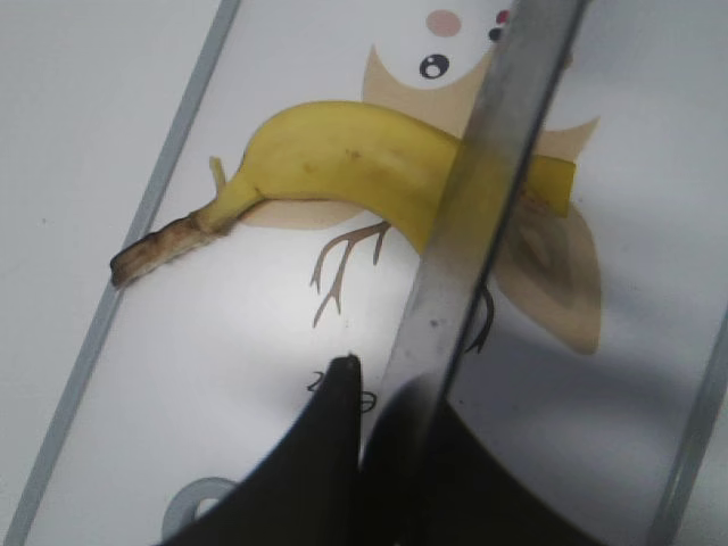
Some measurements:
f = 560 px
**Question:** How far away from the viewer does pixel <147, 522> sit? A rough figure will do. Write numbers in words.
**Answer:** two hundred twelve millimetres

**Question:** Distance of pixel <35, 236> from the lens? A rough figure will do. Write numbers in words.
**Answer:** two hundred twenty-eight millimetres

**Question:** Any idea how far pixel <462, 16> is from pixel <35, 236>? A rough figure will do. Write numbers in words.
**Answer:** one hundred eighty-nine millimetres

**Question:** Pick the farther one: pixel <50, 286> or pixel <676, 279>.
**Answer:** pixel <50, 286>

**Question:** quick q: pixel <462, 16> under 500 millimetres from the cam? (Y/N)
**Answer:** Y

**Question:** In this picture, how far from the camera is pixel <258, 455>? A rough figure will do. Write numbers in words.
**Answer:** two hundred eight millimetres

